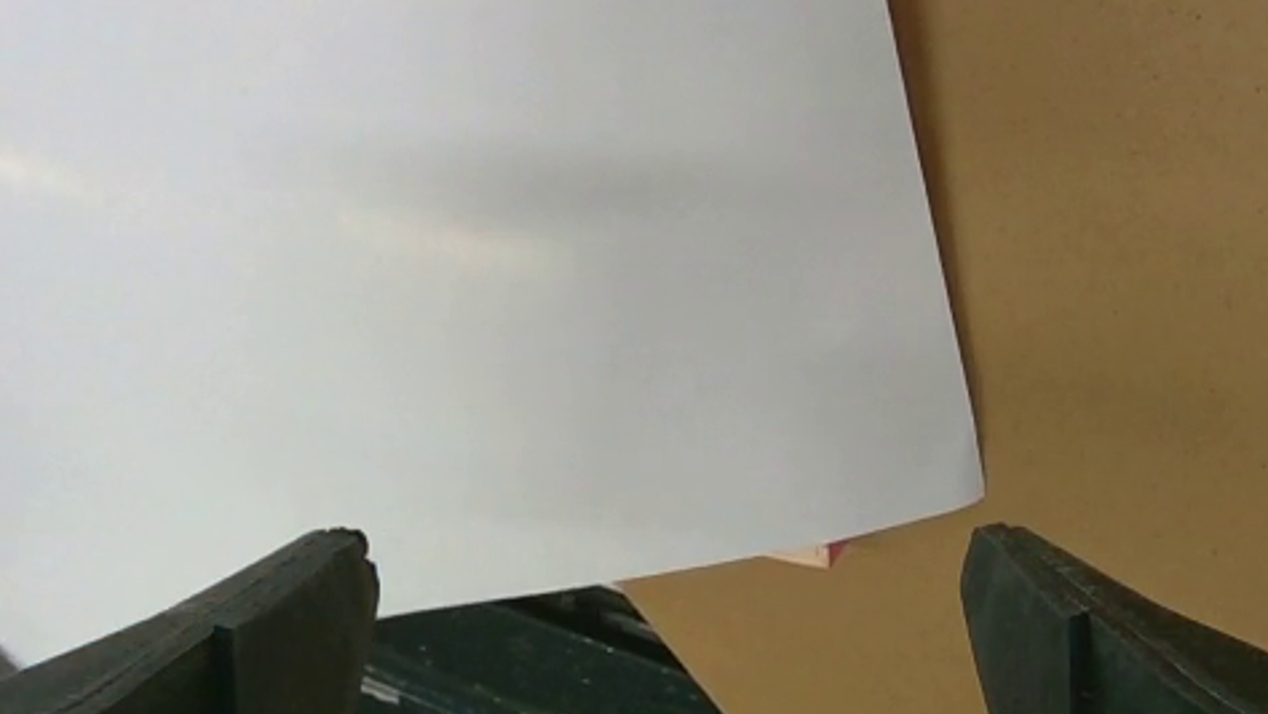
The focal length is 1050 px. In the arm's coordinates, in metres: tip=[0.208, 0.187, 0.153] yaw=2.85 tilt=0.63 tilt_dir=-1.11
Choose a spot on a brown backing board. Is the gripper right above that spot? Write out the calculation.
Brown backing board: at (1229, 12)
Where the gripper would land: (926, 288)
Gap right in the picture: about 0.057 m
Gap up in the picture: about 0.065 m
Picture right, in the arm's axes = (cos(yaw), sin(yaw)) = (cos(2.85), sin(2.85)) = (-0.958, 0.287)
Picture up, in the arm's axes = (-sin(yaw), cos(yaw)) = (-0.287, -0.958)
Move = gap right * picture right + gap up * picture up = 0.057 * (-0.958, 0.287) + 0.065 * (-0.287, -0.958) = (-0.073, -0.046) m
New position = tip + move = (0.208, 0.187) + (-0.073, -0.046) = (0.135, 0.141) m
Distance to move = sqrt((-0.073)^2 + (-0.046)^2) = 0.086 m
Lined up (within 0.02 m)? 0.086 >= 0.02, so no
